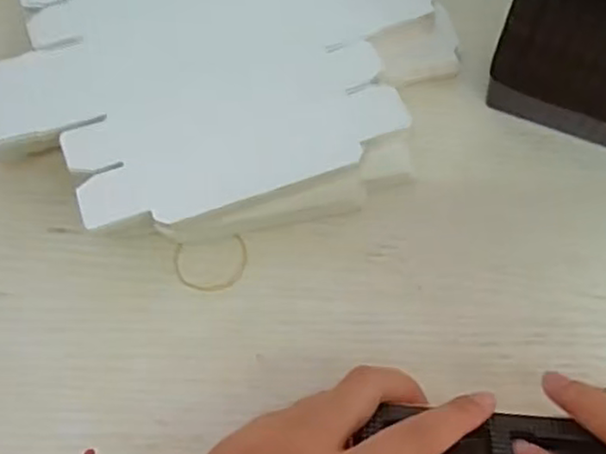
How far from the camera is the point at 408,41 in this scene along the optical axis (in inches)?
14.77

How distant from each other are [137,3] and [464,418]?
0.892ft

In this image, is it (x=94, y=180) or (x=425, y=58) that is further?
(x=425, y=58)

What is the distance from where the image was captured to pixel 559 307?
0.32 meters

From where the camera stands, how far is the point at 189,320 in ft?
1.08

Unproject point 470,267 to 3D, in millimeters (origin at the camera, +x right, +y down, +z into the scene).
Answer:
(84, 20, 333)

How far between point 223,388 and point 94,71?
17.2 centimetres

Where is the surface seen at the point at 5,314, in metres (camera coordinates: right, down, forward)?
(-0.138, 0.040, 0.335)

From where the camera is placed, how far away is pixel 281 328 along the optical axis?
0.33 m

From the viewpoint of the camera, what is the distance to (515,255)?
0.33 meters

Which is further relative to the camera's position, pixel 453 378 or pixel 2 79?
pixel 2 79

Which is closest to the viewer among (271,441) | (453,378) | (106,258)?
(271,441)

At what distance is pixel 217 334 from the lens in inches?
12.81

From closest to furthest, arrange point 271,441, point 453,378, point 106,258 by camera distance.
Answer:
point 271,441
point 453,378
point 106,258

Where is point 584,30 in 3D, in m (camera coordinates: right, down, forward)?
(0.128, -0.089, 0.291)

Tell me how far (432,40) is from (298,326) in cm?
17.8

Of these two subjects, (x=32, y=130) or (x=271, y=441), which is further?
(x=32, y=130)

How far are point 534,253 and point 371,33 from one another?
14.3 centimetres

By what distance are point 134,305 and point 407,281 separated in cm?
13.1

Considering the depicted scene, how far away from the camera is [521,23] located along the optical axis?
0.31m

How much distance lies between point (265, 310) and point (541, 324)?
0.13 metres

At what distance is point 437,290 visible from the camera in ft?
1.08

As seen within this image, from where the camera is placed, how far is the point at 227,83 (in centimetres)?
34.9
